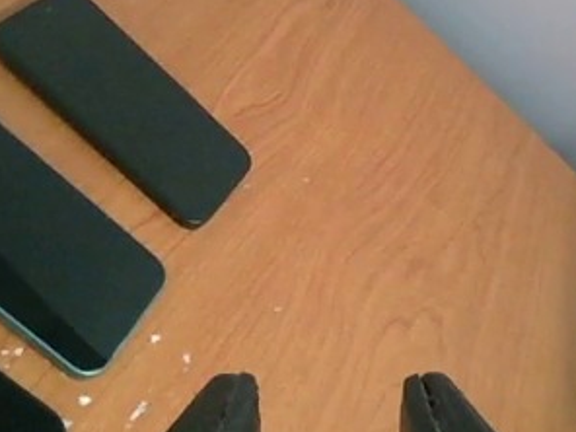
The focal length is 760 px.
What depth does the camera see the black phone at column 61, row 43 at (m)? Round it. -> 0.40
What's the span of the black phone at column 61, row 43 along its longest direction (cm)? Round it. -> 15
